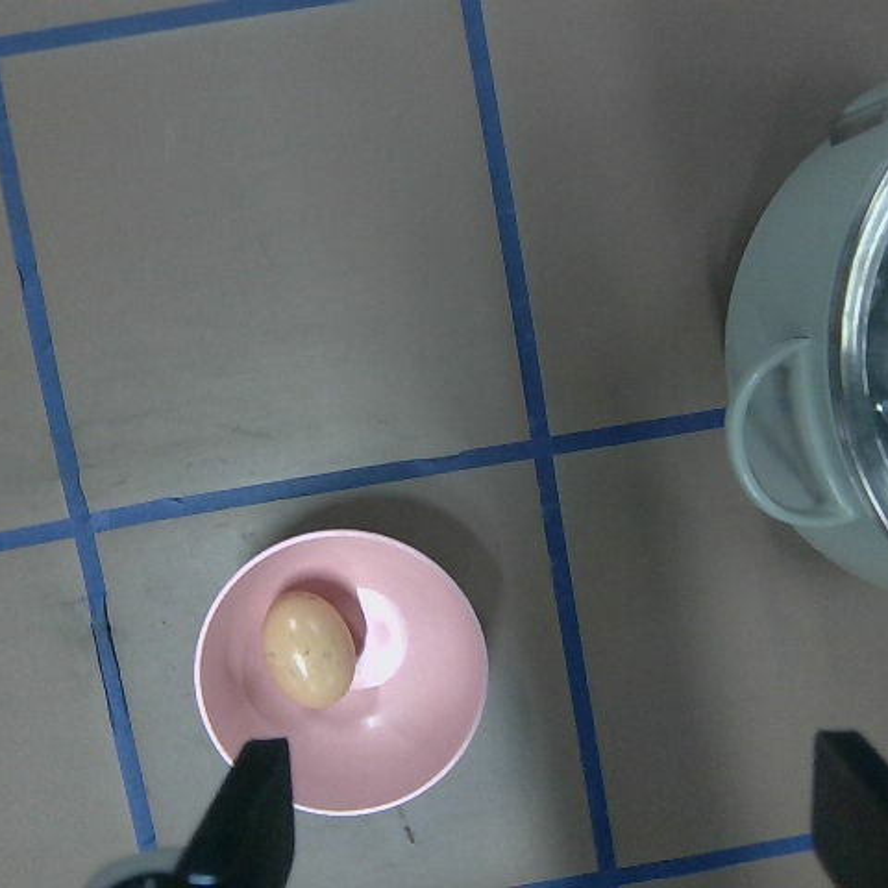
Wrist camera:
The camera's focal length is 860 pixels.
Query: What distance along the pointing axis separates the jaws from the small tan-brown oval egg at (308, 637) in mm?
Result: roughly 244 millimeters
Query: Must the jaws be moved left so they line up with the small tan-brown oval egg at (308, 637)? Yes or no?
Result: yes
